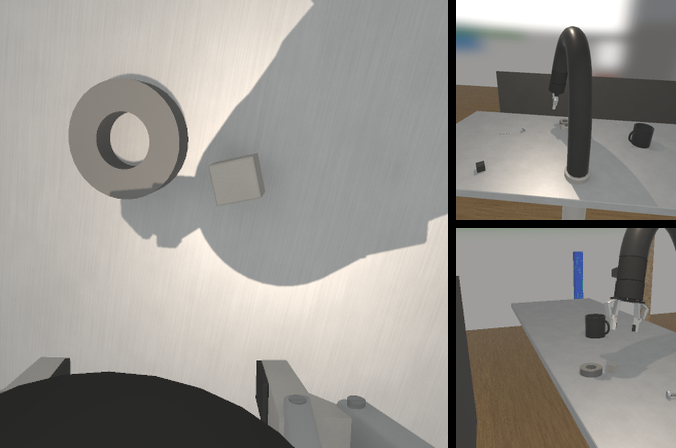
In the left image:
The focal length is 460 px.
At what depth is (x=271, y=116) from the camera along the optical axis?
25.9 centimetres

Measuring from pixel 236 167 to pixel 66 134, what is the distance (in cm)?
11.4

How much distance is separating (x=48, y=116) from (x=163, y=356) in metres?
0.172

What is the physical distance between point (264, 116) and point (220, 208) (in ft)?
0.192

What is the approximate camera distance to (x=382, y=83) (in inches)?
9.66

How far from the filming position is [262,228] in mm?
274

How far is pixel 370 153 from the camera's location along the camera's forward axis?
0.254 meters

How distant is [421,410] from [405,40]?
0.211m

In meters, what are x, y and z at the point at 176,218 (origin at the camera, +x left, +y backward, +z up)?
(0.029, -0.282, 0.003)

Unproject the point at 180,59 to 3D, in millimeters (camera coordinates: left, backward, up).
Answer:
(24, -261, 92)

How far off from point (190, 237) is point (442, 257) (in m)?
0.143

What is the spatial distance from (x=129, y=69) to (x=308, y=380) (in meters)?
0.219

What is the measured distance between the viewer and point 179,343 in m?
0.301

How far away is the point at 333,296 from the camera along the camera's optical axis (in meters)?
0.275

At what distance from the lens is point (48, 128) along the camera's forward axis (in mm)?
285

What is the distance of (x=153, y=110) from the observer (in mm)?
251

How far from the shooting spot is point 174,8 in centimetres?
25.6

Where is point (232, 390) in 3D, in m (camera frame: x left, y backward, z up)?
(-0.005, -0.302, -0.111)
